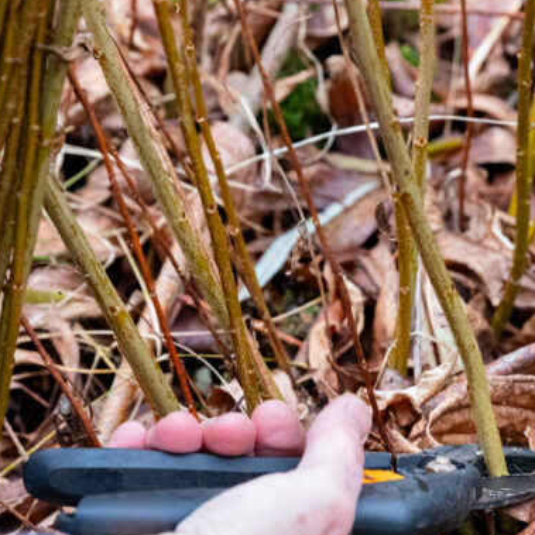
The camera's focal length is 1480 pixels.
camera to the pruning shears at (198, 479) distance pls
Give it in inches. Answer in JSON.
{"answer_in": 22.8}
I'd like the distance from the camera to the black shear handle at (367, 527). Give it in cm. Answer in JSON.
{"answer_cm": 55.5}
